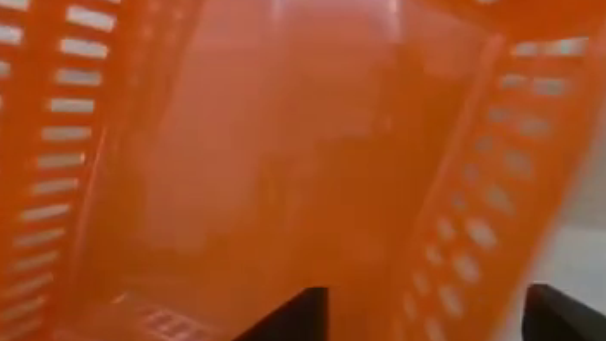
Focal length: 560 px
the point at column 563, row 9 camera depth: 10.3 centimetres
less depth (the point at column 221, row 202 vs the point at column 434, row 276): the point at column 434, row 276
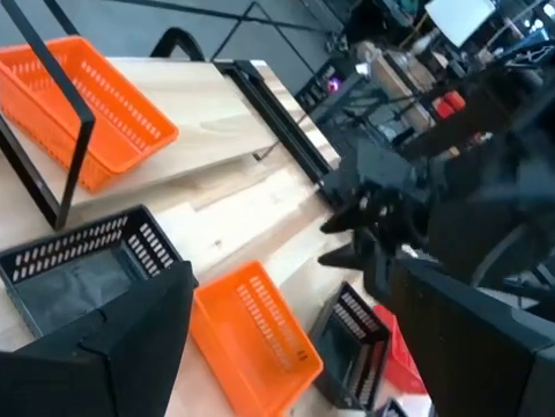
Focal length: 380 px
the point at column 155, row 96 camera depth: 53.2 centimetres
less depth (the point at column 364, row 77 vs the point at column 497, row 180): the point at column 497, row 180
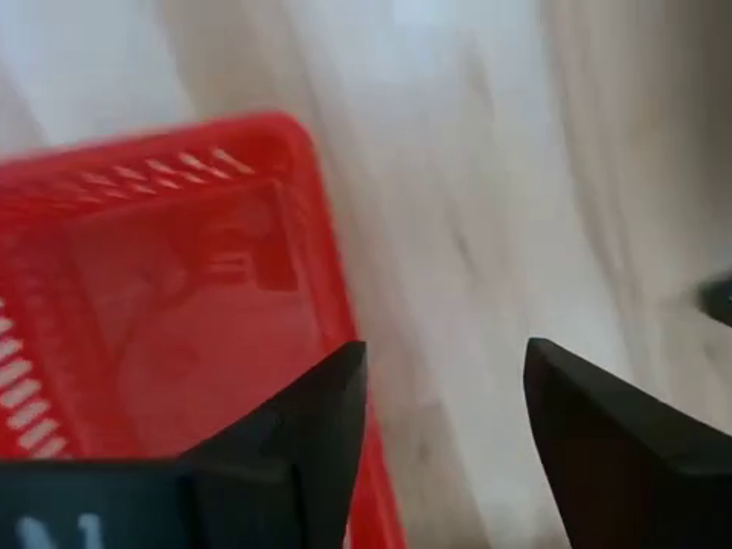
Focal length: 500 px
the point at column 584, row 41 camera depth: 16.1 centimetres
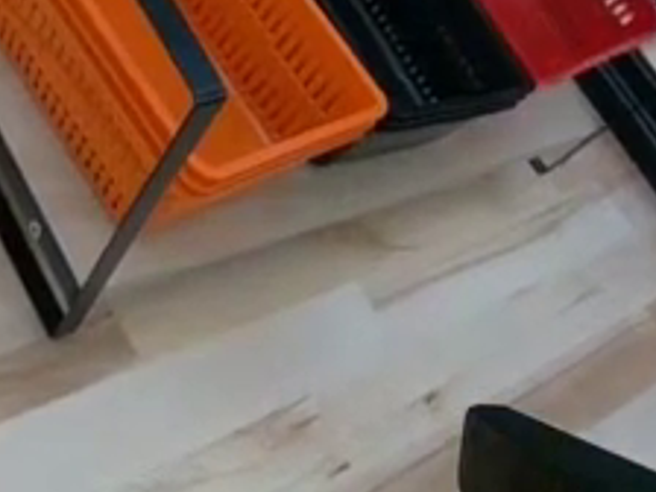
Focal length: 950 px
the point at column 569, row 10 camera depth: 59.3 centimetres
